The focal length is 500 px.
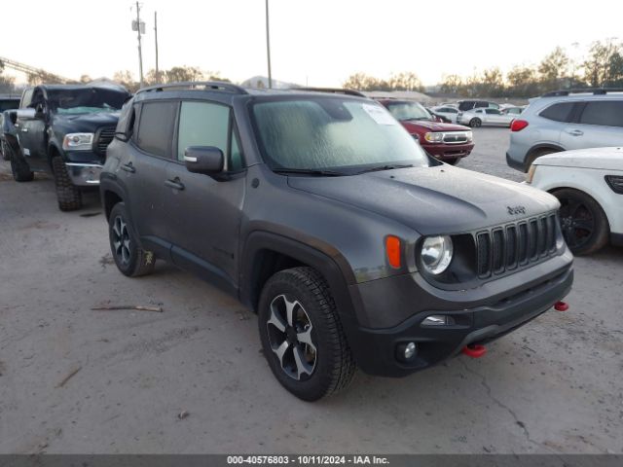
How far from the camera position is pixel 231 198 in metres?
3.23

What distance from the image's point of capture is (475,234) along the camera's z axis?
2.54 meters

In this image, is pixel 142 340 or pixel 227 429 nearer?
pixel 227 429

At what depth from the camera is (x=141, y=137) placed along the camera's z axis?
14.5 feet

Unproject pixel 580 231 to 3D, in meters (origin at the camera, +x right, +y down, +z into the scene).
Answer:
(2.99, -0.03, 5.52)

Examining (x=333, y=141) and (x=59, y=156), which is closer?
(x=333, y=141)

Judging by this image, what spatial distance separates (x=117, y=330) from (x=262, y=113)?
2031 mm

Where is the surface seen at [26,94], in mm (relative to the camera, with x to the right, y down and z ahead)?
(-6023, -2934, 10508)

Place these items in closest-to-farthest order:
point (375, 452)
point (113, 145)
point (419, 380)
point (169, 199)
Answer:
1. point (375, 452)
2. point (419, 380)
3. point (169, 199)
4. point (113, 145)

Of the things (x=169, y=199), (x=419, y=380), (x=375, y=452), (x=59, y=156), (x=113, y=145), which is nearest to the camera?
(x=375, y=452)

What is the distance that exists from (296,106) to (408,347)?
75.0 inches

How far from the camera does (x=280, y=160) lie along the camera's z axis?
10.4 ft

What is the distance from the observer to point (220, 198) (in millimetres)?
3316

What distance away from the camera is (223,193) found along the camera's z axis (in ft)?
10.8

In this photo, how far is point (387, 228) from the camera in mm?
2428

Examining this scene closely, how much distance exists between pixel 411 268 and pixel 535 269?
940mm

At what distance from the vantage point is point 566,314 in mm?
4102

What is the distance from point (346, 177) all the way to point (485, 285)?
1.06m

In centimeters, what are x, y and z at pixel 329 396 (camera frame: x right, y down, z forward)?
(10, 93, 284)

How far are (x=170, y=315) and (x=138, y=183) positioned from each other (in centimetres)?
117

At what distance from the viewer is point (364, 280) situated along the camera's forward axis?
8.01 feet

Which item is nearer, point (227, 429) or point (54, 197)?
point (227, 429)

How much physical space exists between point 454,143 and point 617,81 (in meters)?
57.2
